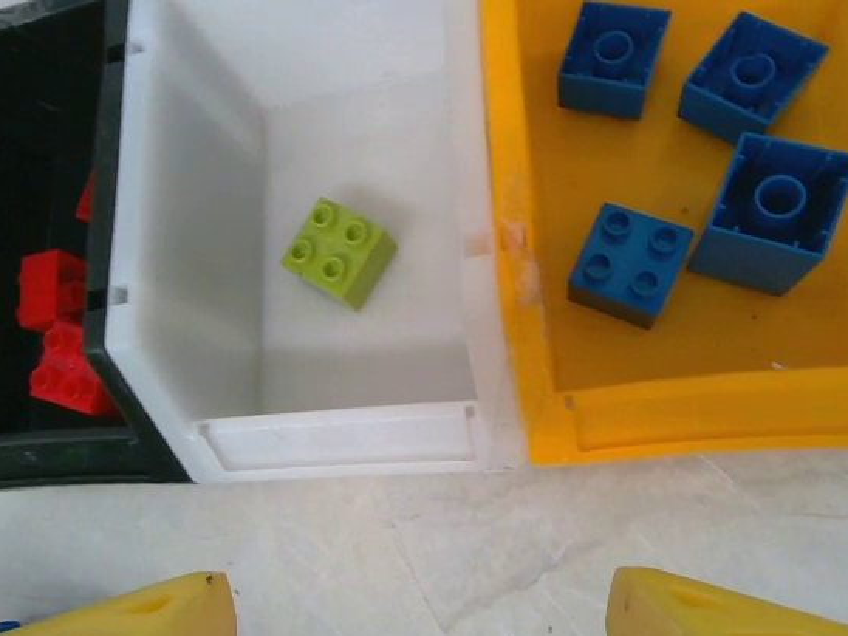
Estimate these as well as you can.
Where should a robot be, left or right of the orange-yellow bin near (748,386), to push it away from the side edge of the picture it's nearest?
Right.

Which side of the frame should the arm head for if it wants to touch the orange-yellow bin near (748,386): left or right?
Right.

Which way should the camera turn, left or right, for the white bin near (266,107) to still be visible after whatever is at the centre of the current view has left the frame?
Left.

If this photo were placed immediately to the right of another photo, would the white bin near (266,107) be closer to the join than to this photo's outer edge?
Yes.

